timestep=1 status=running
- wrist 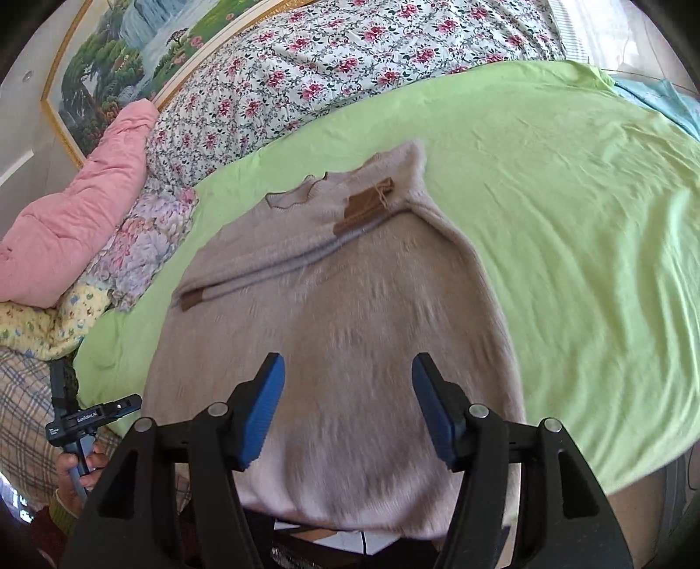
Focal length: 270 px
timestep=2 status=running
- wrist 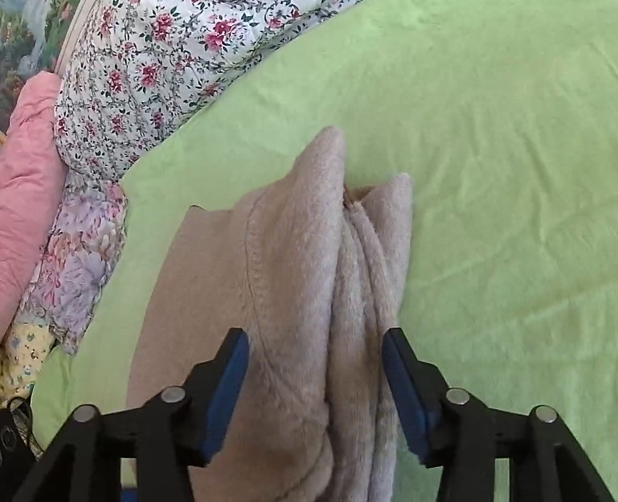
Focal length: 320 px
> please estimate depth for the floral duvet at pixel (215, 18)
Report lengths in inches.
12.9 inches
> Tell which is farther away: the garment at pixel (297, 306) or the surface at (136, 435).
The garment at pixel (297, 306)
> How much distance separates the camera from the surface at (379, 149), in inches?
9.3 inches
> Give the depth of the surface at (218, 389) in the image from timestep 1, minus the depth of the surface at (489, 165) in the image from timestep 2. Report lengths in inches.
3.0 inches
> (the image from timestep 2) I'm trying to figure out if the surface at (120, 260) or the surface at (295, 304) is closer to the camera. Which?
The surface at (295, 304)
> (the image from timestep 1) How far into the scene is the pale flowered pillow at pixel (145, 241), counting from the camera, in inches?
24.2 inches
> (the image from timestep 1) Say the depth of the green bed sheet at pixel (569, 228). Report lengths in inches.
5.6 inches
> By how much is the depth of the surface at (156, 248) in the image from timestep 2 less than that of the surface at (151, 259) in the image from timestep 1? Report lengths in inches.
3.4 inches
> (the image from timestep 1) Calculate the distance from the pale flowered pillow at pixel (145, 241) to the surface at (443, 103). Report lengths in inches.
32.7 inches
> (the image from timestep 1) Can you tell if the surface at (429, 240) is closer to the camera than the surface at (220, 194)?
Yes
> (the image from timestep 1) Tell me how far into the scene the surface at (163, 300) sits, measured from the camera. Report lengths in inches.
19.4 inches
